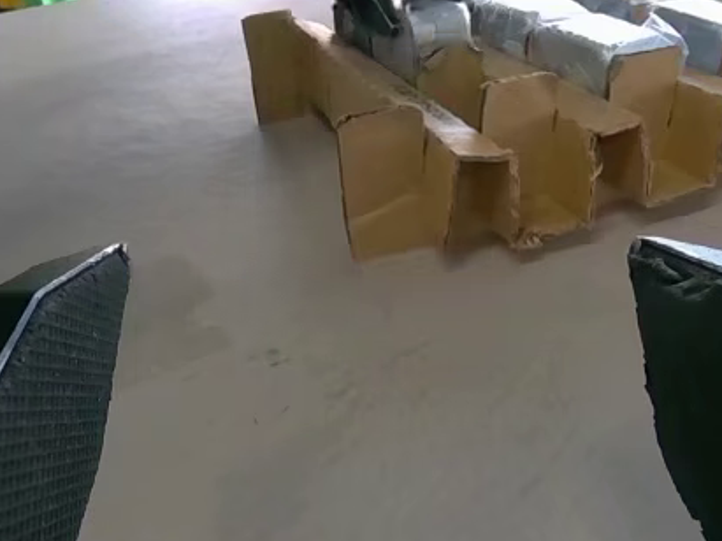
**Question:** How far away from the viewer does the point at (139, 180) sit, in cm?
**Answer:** 28.4 cm

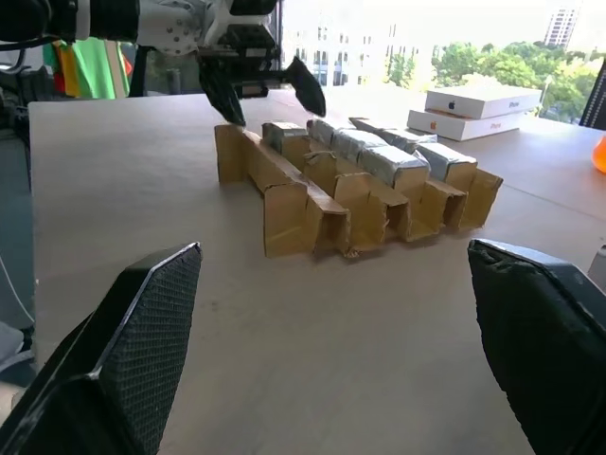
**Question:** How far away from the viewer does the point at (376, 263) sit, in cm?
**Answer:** 23.2 cm

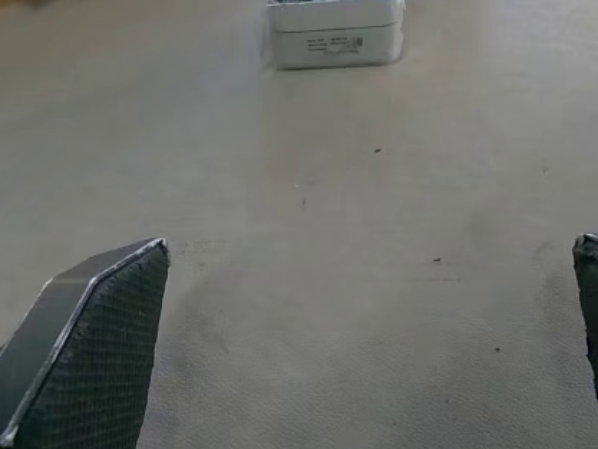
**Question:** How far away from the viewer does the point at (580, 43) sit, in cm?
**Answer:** 18.6 cm

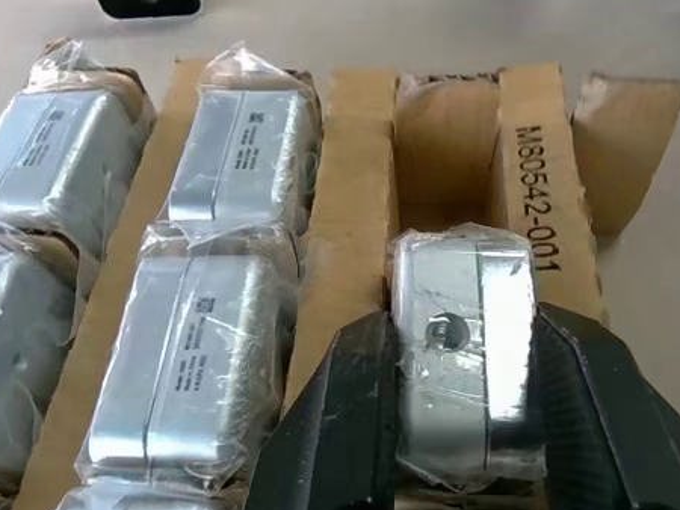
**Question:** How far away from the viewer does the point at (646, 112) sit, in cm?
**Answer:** 13.5 cm

